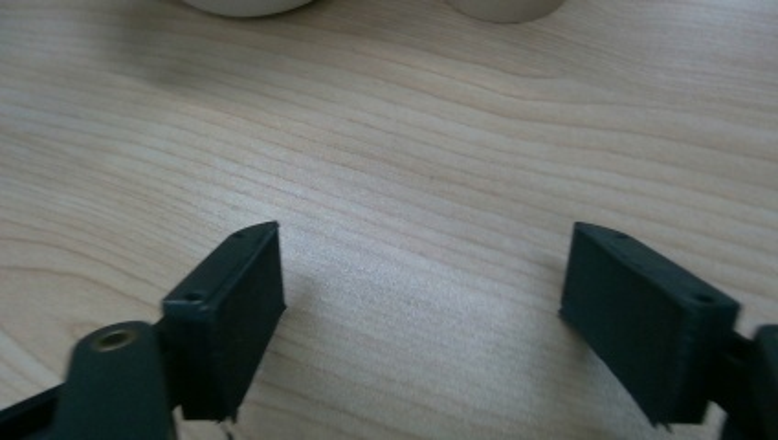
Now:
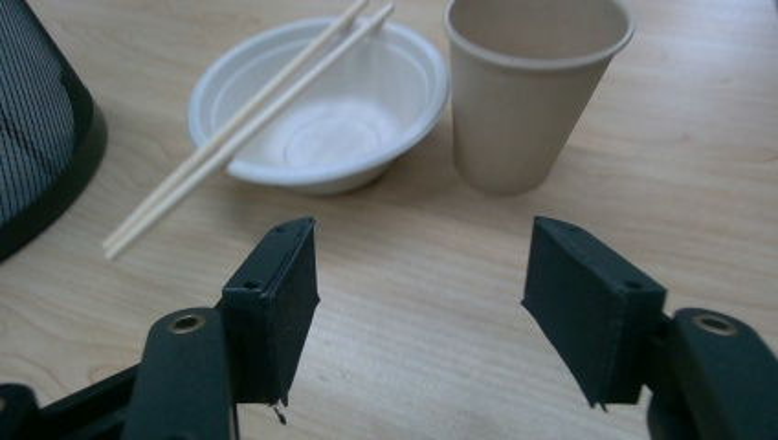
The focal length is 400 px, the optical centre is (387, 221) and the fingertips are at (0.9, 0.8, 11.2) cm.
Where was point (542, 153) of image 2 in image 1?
out of view
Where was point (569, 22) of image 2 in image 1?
out of view
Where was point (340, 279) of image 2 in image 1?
[262, 125]
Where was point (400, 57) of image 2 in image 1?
out of view
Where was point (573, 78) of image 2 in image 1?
out of view
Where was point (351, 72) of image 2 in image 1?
out of view
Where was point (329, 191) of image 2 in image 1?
[255, 13]
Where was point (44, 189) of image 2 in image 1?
out of view
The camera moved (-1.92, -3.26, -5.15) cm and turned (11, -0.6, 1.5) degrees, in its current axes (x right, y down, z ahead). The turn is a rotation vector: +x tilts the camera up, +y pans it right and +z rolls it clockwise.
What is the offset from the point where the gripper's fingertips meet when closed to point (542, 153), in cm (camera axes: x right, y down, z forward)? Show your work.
Same point in image 1: out of view, so can't triangulate
Depth by eye ≈ 18.9 cm
Right of the camera = (x - centre x) * depth / focal length = (542 - 387) * 18.9 / 400 = 7.3 cm
Down from the camera = (y - centre y) * depth / focal length = (153 - 221) * 18.9 / 400 = -3.2 cm
Offset = (right, down, depth) - fingertips = (7.3, -3.2, 18.9) - (0.9, 0.8, 11.2) = (6.4, -4.0, 7.7) cm
Between the fingers? no
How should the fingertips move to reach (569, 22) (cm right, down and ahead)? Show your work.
Same point in image 1: out of view, so can't triangulate
Depth by eye ≈ 18.7 cm
Right of the camera = (x - centre x) * depth / focal length = (569 - 387) * 18.7 / 400 = 8.5 cm
Down from the camera = (y - centre y) * depth / focal length = (22 - 221) * 18.7 / 400 = -9.3 cm
Offset = (right, down, depth) - fingertips = (8.5, -9.3, 18.7) - (0.9, 0.8, 11.2) = (7.6, -10.1, 7.5) cm
Between the fingers? no
